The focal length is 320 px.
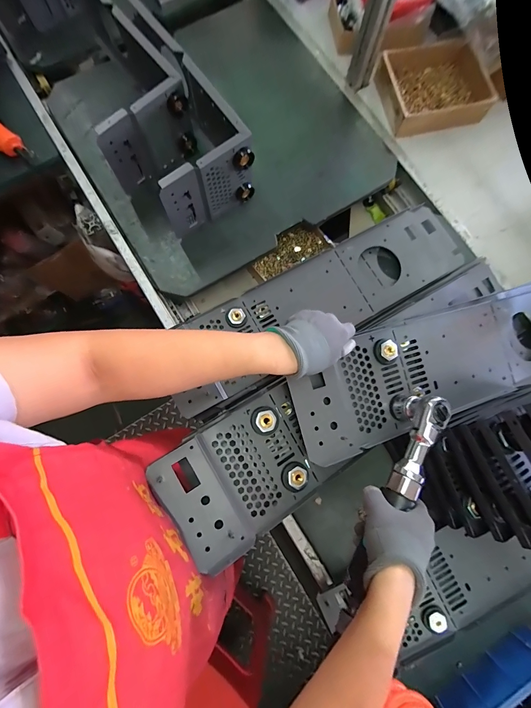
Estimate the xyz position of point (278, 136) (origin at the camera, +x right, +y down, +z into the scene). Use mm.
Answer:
(30, -511, 756)

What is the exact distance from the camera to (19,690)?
160 mm

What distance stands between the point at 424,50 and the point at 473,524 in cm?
99.4

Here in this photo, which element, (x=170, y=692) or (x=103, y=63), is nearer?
(x=170, y=692)

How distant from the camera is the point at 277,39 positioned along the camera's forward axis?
31.66 inches

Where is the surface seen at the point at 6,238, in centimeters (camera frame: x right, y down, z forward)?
(-81.1, -36.1, 100.8)

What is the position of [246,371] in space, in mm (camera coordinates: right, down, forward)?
(-21, 19, 357)

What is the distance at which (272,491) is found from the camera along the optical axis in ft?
1.414

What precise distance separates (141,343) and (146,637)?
0.232 m

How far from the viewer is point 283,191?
27.06 inches

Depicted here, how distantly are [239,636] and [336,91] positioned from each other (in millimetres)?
1749

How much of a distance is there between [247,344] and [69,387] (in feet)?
0.564

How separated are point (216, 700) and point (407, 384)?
32.82 inches

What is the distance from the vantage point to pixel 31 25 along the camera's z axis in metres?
0.766

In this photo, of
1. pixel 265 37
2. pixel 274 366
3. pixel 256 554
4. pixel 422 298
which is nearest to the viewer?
pixel 274 366

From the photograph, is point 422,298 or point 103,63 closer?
point 422,298

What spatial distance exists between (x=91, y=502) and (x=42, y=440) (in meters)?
0.060

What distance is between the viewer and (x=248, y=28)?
2.654ft

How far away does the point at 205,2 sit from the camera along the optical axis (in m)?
0.795

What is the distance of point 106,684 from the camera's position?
0.190 m

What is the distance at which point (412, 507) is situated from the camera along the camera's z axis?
1.233ft

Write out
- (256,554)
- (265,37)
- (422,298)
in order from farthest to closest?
(256,554) → (265,37) → (422,298)
